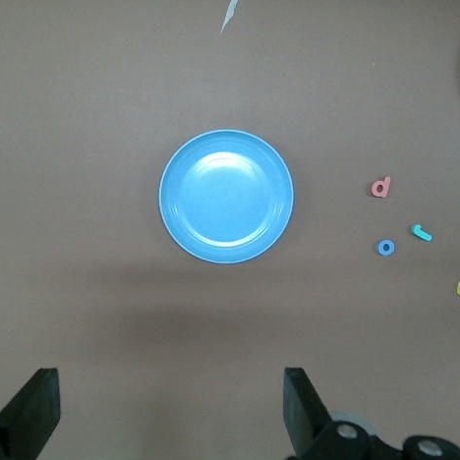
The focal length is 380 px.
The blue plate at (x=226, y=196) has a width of 20 cm.
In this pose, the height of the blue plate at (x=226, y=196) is 2 cm.
